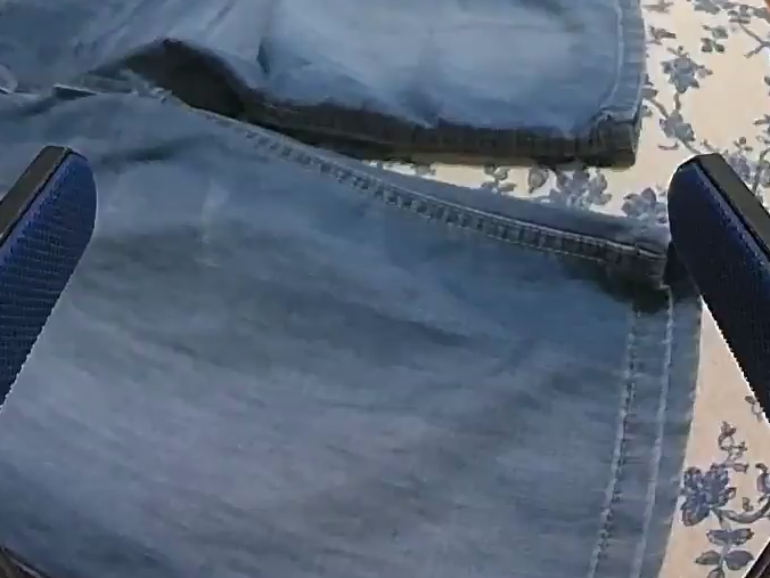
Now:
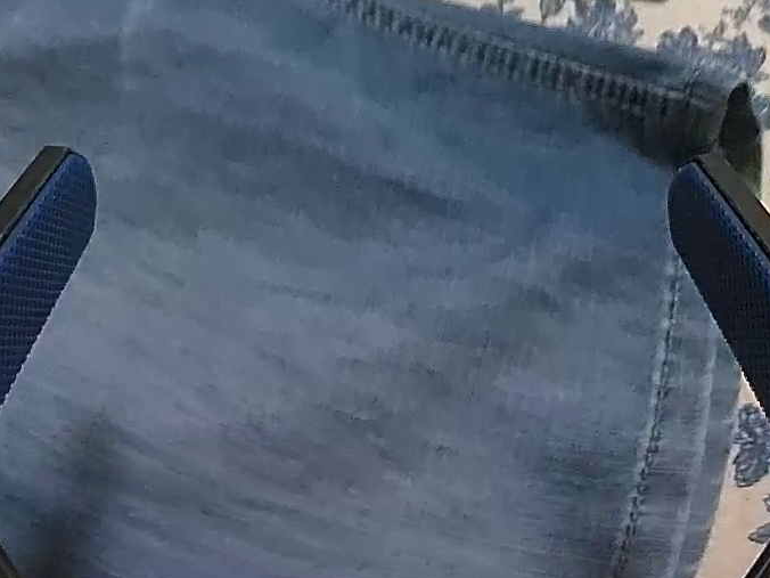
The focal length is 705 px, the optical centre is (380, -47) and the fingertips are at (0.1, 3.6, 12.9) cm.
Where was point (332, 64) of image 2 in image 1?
[365, 240]
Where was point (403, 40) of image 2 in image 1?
[419, 218]
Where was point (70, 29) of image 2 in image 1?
[156, 218]
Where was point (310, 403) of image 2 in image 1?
[365, 478]
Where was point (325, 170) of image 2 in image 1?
[364, 318]
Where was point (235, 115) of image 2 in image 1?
[293, 282]
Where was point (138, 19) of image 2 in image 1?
[213, 212]
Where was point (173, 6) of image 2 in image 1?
[239, 200]
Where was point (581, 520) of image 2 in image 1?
[565, 551]
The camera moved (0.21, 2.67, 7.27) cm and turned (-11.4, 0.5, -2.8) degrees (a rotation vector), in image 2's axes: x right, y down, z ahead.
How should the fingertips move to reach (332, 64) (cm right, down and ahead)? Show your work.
Same point in image 1: (365, 240)
Lens distortion: too large to triangulate
Depth ≈ 22.1 cm
Right of the camera = (x - centre x) × depth / focal length = (332 - 380) × 22.1 / 705 = -1.5 cm
Down from the camera = (y - centre y) × depth / focal length = (64 - (-47)) × 22.1 / 705 = 3.5 cm
From the fingertips = (right, down, depth) - fingertips = (-1.5, 3.5, 22.1) - (0.1, 3.6, 12.9) = (-1.6, -0.1, 9.2) cm
Would the fingertips close on that exact spot? no
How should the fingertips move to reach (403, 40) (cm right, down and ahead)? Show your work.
Same point in image 1: (419, 218)
Lens distortion: too large to triangulate
Depth ≈ 23.4 cm
Right of the camera = (x - centre x) × depth / focal length = (403 - 380) × 23.4 / 705 = 0.8 cm
Down from the camera = (y - centre y) × depth / focal length = (40 - (-47)) × 23.4 / 705 = 2.9 cm
From the fingertips = (right, down, depth) - fingertips = (0.8, 2.9, 23.4) - (0.1, 3.6, 12.9) = (0.7, -0.7, 10.5) cm
Would the fingertips close on that exact spot? no
